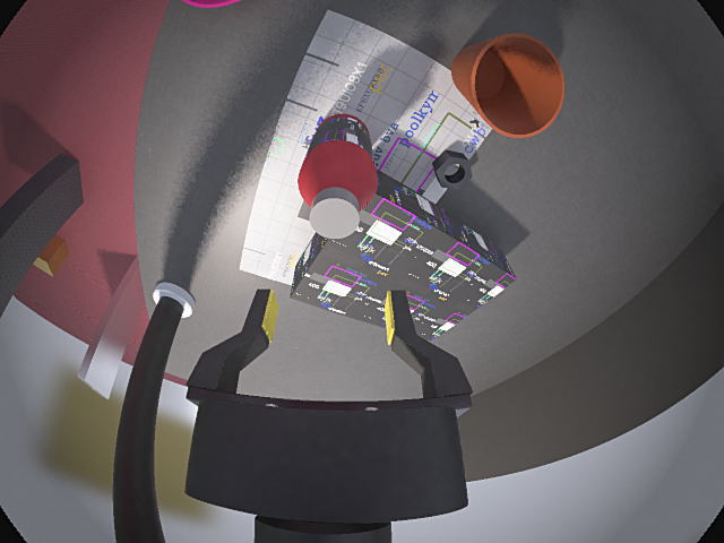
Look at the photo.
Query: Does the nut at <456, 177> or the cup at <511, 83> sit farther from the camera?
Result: The nut
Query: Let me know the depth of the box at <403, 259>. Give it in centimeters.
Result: 30.2 cm
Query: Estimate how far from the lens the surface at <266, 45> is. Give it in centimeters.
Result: 17.7 cm
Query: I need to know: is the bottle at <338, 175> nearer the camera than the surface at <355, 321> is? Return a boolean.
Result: True
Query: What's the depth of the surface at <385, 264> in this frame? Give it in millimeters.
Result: 307 mm
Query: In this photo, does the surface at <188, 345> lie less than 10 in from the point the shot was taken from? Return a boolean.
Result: False
